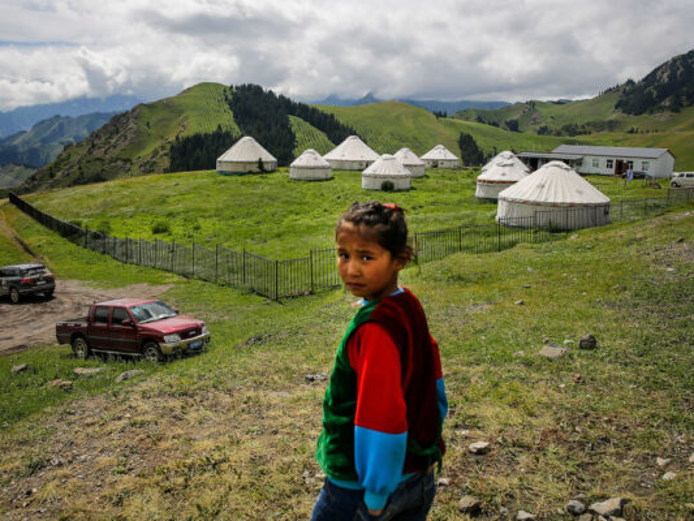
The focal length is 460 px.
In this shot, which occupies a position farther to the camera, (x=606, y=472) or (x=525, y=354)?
(x=525, y=354)

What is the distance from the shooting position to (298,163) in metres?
56.3

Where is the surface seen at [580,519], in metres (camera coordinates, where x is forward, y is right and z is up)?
(4.09, 2.07, -2.30)

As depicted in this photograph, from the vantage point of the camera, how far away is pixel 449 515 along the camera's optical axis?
169 inches

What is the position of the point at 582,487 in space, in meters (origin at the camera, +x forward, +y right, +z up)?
(4.51, 2.31, -2.23)

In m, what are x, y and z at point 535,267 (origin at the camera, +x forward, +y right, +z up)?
(15.95, 6.54, -0.25)

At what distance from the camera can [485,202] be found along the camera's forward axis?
40.9 metres

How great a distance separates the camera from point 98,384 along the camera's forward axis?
9929mm

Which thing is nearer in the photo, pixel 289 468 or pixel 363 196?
pixel 289 468

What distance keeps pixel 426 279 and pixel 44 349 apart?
1256cm

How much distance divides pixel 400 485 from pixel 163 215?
44.2 meters

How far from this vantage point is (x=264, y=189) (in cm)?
5027

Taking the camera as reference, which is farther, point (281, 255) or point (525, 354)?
point (281, 255)

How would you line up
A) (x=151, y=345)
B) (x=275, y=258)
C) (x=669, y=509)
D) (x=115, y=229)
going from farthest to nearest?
1. (x=115, y=229)
2. (x=275, y=258)
3. (x=151, y=345)
4. (x=669, y=509)

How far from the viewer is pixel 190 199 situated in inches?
1851

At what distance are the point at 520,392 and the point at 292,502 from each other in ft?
11.9

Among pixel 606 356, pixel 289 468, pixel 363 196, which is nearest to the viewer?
pixel 289 468

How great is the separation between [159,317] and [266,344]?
3.50 m

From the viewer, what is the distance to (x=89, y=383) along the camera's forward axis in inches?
395

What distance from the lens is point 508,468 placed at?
4.94 meters

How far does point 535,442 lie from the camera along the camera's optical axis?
17.5 feet

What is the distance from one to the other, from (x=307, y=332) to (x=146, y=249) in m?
20.8

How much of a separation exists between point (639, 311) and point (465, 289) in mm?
5261
